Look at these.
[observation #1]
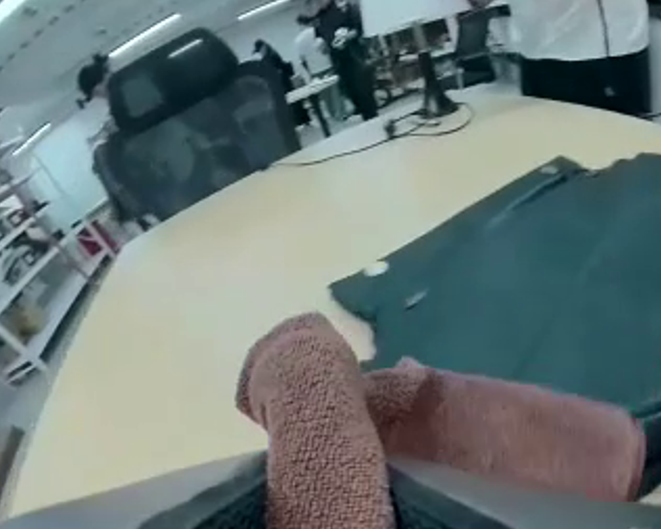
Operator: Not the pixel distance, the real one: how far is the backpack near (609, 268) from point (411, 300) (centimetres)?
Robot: 14.6
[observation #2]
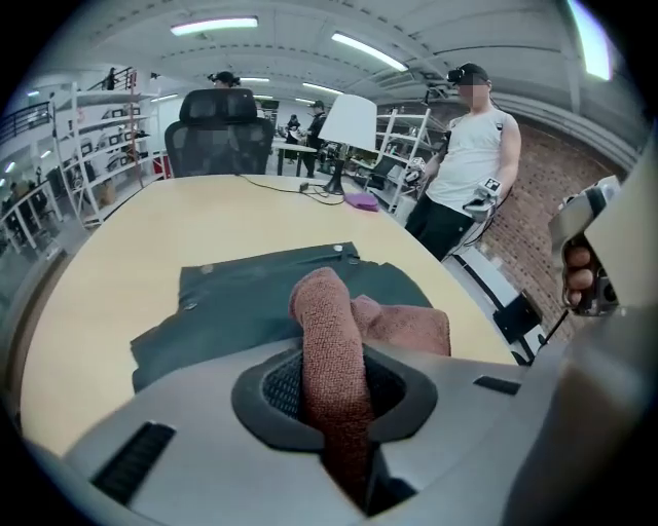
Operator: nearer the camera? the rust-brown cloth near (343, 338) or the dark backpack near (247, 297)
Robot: rust-brown cloth
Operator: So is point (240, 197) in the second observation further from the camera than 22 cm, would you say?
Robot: Yes.
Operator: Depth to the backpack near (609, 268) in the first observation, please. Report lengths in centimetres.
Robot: 18.0
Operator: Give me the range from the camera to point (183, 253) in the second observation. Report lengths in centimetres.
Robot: 22.6
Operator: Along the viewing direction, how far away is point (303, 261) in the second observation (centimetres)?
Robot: 25.8
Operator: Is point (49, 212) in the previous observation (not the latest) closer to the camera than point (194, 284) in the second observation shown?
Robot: No.
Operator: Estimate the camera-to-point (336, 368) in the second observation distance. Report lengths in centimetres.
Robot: 7.0
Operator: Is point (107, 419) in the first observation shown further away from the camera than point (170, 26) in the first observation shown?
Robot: No.
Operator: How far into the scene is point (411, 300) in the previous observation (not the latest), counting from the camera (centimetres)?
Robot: 23.7
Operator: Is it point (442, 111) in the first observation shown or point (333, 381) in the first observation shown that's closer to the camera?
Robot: point (333, 381) in the first observation shown
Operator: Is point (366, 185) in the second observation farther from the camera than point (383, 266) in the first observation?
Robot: Yes.
